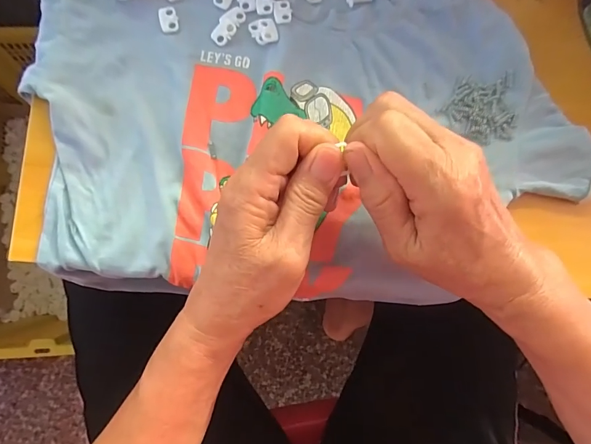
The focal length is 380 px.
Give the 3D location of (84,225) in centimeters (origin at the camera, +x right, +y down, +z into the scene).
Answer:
(-14.0, 0.3, 25.3)

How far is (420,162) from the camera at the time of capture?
178 mm

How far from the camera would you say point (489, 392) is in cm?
34.0

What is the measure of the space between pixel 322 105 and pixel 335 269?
0.118 m

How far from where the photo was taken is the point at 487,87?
0.288m

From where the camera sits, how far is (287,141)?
19.1cm

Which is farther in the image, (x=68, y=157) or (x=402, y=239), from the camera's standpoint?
(x=68, y=157)

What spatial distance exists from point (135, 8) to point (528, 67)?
0.948 feet

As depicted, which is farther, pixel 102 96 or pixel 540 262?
pixel 102 96

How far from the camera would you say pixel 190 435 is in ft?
0.756

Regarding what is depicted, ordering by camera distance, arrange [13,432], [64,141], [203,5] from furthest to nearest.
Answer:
[13,432] → [203,5] → [64,141]

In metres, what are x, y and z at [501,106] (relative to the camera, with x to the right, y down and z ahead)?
(0.152, -0.085, 0.287)

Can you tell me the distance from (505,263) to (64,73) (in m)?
0.299

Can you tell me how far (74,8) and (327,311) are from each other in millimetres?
592

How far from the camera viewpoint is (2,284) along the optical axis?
72.0 cm

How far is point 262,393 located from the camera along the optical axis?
75.0 centimetres

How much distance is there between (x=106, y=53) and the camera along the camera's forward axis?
27.1cm

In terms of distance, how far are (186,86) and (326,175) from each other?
0.455 ft

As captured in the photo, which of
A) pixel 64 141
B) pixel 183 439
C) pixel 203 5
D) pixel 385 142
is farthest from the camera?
pixel 203 5

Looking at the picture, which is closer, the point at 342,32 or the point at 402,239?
the point at 402,239

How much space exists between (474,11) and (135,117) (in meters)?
0.256

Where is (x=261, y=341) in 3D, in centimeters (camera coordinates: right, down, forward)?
(-6.9, 24.4, 76.7)

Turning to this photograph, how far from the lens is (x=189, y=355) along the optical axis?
0.211 metres
